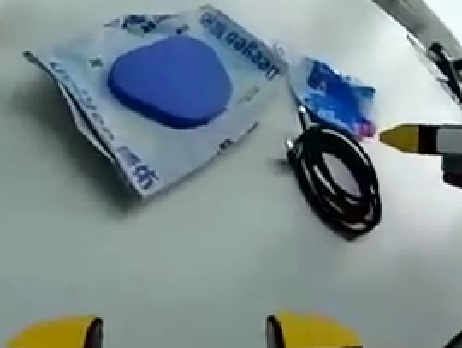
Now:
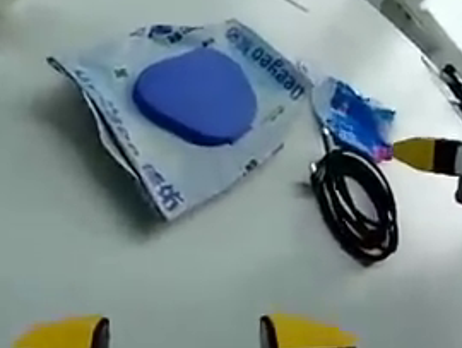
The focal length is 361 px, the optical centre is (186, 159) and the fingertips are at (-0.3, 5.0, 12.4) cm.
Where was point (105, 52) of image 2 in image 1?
[80, 43]
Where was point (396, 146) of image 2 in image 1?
[385, 132]
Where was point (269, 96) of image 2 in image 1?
[244, 78]
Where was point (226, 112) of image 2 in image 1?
[200, 95]
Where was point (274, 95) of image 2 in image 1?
[249, 76]
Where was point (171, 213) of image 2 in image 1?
[147, 191]
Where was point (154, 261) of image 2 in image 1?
[136, 240]
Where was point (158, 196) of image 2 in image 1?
[133, 176]
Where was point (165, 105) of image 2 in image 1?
[139, 91]
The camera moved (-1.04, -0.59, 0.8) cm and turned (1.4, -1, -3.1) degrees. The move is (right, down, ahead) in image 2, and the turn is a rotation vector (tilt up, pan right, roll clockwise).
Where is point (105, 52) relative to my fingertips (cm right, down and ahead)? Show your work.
Same point in image 1: (80, 43)
Lens distortion: too large to triangulate
Depth ≈ 21.7 cm
Right of the camera ≈ -5.1 cm
Down from the camera ≈ -6.8 cm
Offset = (right, down, depth) - fingertips = (-5.1, -6.8, 21.7) - (-0.3, 5.0, 12.4) = (-4.8, -11.8, 9.3) cm
Is that point where the fingertips would close? no
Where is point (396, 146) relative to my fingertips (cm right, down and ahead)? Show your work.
Same point in image 1: (385, 132)
Lens distortion: too large to triangulate
Depth ≈ 25.2 cm
Right of the camera ≈ 16.6 cm
Down from the camera ≈ -1.1 cm
Offset = (right, down, depth) - fingertips = (16.6, -1.1, 25.2) - (-0.3, 5.0, 12.4) = (16.9, -6.1, 12.8) cm
Is that point where the fingertips would close? no
